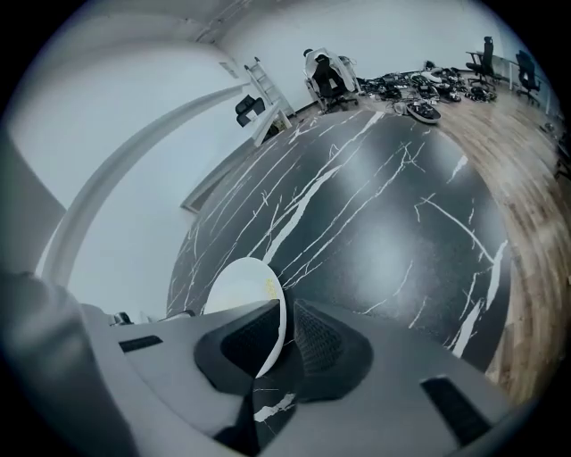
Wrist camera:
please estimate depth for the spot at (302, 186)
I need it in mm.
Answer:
Close to 208mm.
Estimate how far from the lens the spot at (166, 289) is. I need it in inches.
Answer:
Depth: 31.9in.
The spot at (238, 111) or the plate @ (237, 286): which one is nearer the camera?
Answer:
The plate @ (237, 286) is closer.
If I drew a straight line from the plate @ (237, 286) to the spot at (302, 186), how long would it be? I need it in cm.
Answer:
Roughly 17.1cm.
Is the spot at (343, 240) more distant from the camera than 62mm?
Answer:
yes
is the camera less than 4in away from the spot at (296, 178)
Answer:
no
